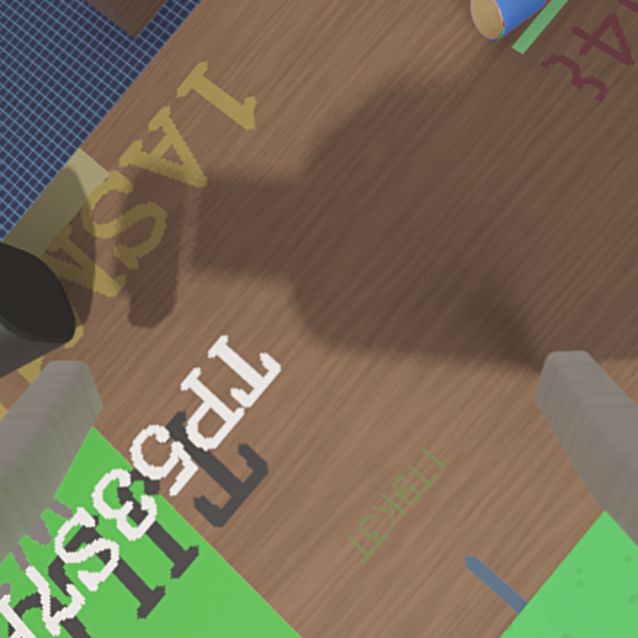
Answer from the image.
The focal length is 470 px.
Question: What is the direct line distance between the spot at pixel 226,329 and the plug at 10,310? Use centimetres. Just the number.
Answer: 5.5

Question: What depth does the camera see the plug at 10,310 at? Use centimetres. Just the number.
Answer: 11.6

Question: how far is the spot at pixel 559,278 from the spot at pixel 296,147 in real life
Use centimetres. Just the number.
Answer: 8.4

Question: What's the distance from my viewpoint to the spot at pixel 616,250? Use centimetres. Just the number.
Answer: 12.6

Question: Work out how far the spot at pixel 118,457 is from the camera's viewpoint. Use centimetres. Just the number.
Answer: 13.7

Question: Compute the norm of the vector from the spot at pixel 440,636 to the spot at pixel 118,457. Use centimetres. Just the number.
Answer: 10.1

